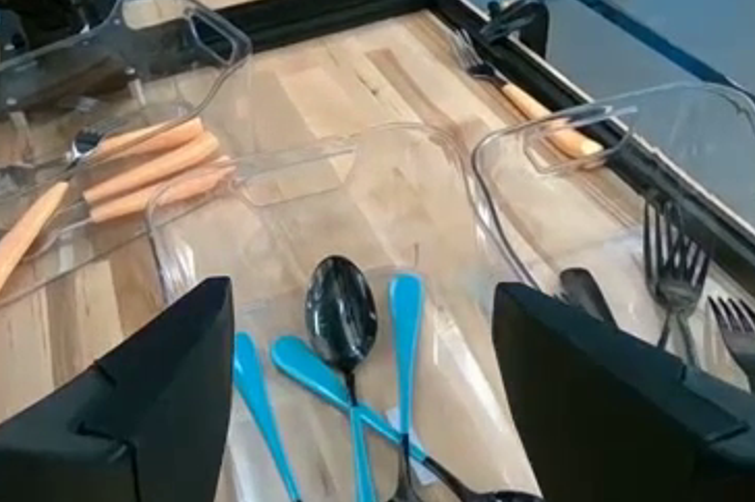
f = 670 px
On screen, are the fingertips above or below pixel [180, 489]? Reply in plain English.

The fingertips appear above pixel [180, 489] in the photo.

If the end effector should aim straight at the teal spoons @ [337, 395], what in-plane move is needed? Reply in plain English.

Just 0.1cm left and 17.9cm down.

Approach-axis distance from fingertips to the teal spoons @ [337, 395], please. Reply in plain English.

20.9cm or so.

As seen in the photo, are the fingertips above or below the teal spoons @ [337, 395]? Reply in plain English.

The fingertips appear above the teal spoons @ [337, 395] in the photo.

